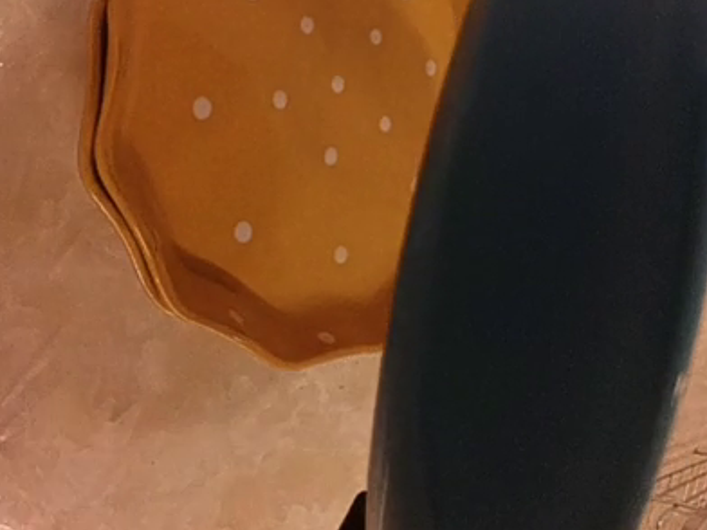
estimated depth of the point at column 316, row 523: 34.3 cm
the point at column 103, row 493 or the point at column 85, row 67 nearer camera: the point at column 85, row 67
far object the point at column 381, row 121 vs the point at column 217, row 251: the point at column 381, row 121
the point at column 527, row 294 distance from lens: 5.5 cm
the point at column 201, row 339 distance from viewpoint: 28.2 cm
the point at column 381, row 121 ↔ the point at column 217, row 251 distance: 9.0 cm
